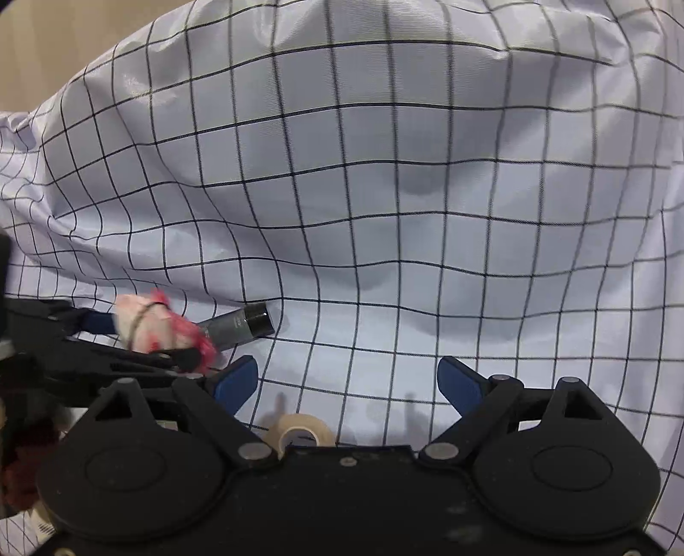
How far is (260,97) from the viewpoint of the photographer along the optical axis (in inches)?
6.68

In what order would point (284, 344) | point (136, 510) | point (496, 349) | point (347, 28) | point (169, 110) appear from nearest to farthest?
point (136, 510) → point (347, 28) → point (169, 110) → point (496, 349) → point (284, 344)

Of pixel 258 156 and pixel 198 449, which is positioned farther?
pixel 258 156

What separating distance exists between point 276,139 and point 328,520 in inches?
7.84

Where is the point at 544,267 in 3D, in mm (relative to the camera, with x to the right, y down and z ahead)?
(135, -10, 195)

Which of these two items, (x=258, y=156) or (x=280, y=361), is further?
(x=280, y=361)

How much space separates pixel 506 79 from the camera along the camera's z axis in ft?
0.463

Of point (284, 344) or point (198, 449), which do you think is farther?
point (284, 344)

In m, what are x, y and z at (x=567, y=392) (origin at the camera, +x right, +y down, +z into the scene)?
(0.062, 0.032, 0.073)

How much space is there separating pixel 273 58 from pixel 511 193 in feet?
0.556

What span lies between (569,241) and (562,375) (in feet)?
0.369

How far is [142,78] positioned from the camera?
15.8 cm

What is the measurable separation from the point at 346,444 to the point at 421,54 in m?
0.260

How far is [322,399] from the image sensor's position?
237mm

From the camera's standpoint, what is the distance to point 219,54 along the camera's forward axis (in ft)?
0.506

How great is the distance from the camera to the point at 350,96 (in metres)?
0.167

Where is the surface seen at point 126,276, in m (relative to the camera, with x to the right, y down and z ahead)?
(-0.224, -0.005, 0.264)

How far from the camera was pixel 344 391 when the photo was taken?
0.789ft

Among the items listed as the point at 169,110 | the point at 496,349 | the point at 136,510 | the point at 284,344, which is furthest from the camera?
the point at 284,344

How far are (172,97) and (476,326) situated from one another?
28.2 centimetres

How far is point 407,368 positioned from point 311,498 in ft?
0.699

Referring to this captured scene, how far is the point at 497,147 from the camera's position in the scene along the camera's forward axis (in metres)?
0.175

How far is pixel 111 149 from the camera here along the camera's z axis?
18.9 centimetres
